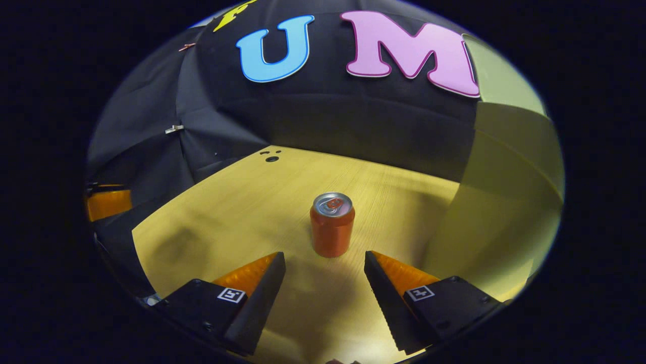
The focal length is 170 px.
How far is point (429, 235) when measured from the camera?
11.12 inches

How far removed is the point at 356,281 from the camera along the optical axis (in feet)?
0.699

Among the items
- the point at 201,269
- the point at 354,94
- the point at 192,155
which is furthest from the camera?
the point at 192,155

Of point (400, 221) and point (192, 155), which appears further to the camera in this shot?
point (192, 155)

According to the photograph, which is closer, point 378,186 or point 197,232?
point 197,232

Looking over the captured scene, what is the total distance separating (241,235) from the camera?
296 mm

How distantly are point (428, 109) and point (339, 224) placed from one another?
1.284ft

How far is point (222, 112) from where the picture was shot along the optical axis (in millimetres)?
579

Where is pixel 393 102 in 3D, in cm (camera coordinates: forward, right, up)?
(34.3, 18.7, 25.5)

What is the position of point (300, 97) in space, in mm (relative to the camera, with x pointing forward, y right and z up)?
(448, -74, 330)

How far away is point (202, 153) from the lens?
66.4 centimetres

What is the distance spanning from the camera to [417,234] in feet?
0.951

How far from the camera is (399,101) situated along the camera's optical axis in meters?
0.334

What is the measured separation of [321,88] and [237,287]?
0.517 m

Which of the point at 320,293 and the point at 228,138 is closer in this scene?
the point at 320,293

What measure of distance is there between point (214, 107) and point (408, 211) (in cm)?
88.8

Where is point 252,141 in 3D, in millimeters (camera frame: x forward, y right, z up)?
(708, -344, 253)

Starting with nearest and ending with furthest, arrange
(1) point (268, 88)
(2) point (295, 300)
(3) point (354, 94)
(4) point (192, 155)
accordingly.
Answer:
(2) point (295, 300) → (3) point (354, 94) → (1) point (268, 88) → (4) point (192, 155)

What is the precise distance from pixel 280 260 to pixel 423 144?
48.9 cm

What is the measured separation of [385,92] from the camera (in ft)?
1.083

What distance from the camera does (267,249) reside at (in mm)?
271

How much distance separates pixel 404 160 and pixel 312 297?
506 millimetres

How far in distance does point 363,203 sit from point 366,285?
0.738 ft
